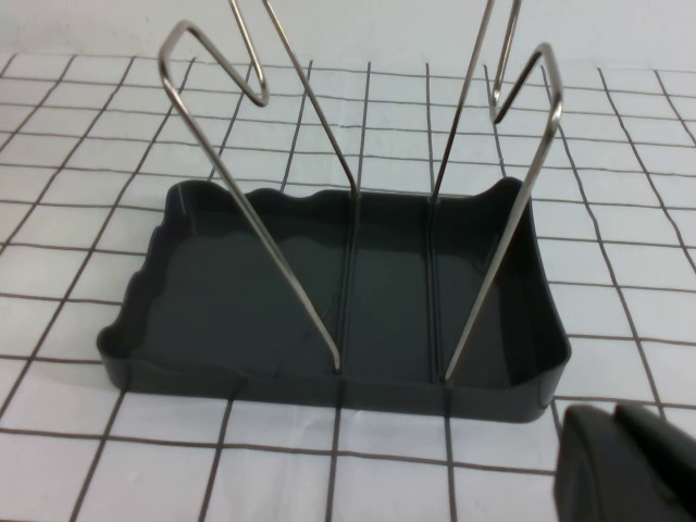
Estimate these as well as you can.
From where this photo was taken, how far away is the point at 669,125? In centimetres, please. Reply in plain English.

The distance from the camera to the point at 669,125 is 53 cm.

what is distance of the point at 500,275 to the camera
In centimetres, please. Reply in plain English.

The point at 500,275 lies at roughly 38 cm from the camera.

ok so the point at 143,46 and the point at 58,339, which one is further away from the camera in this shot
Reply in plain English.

Of the point at 143,46 and the point at 58,339, the one with the larger depth is the point at 143,46.

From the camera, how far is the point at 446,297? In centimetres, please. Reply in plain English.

The distance from the camera to the point at 446,297 is 37 cm.

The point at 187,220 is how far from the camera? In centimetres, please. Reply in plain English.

From the lens, the point at 187,220 is about 40 cm away.

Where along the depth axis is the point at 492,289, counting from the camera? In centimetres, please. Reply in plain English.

From the viewpoint of this photo, the point at 492,289 is 37 cm away.

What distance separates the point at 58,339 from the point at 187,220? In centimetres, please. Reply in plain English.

The direct distance between the point at 58,339 and the point at 187,220 works out to 10 cm.

